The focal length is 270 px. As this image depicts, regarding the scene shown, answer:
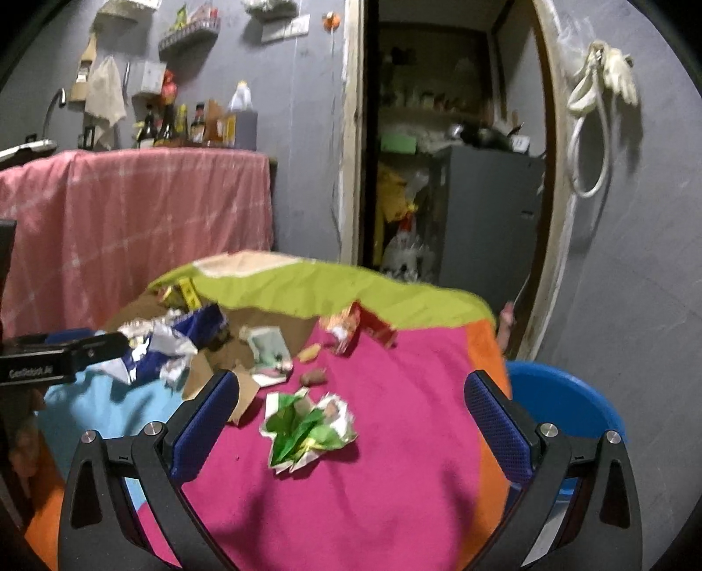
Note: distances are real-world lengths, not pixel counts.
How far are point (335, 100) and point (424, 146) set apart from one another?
1221mm

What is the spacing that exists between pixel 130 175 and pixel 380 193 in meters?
1.49

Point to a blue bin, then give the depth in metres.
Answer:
(566, 404), 0.310 metres

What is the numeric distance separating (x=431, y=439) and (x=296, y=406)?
94 mm

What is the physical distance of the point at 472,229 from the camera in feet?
3.46

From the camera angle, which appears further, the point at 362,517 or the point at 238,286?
the point at 238,286

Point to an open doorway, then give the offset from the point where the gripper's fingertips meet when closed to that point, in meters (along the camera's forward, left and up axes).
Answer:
[439,176], offset (1.016, -0.431, 0.587)

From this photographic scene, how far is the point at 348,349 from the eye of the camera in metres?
0.25

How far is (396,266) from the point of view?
1.66m

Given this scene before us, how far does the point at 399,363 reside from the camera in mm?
234

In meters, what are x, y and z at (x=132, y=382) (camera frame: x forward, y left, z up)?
(0.178, 0.197, -0.082)

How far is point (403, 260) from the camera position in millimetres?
1657

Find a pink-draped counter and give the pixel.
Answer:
(132, 220)

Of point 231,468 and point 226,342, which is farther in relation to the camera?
point 226,342

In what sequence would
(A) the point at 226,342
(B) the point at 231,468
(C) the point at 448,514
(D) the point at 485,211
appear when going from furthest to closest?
(D) the point at 485,211
(A) the point at 226,342
(B) the point at 231,468
(C) the point at 448,514

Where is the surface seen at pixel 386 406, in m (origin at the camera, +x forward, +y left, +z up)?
(0.187, -0.028, -0.085)

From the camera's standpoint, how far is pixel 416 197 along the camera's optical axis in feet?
5.41

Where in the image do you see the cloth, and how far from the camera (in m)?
(395, 483), 0.131 m

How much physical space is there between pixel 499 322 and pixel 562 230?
1.593 feet

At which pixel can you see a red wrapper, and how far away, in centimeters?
(351, 330), 25.1 centimeters

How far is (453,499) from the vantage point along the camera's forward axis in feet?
0.38

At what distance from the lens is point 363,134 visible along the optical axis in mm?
753
